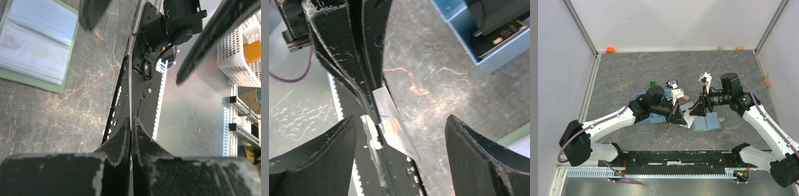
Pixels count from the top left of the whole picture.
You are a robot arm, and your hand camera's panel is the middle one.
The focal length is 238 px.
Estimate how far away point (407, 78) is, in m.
0.417
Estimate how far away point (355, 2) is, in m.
0.136
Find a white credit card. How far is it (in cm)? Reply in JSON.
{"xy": [394, 124], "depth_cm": 18.6}
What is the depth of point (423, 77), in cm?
40.1
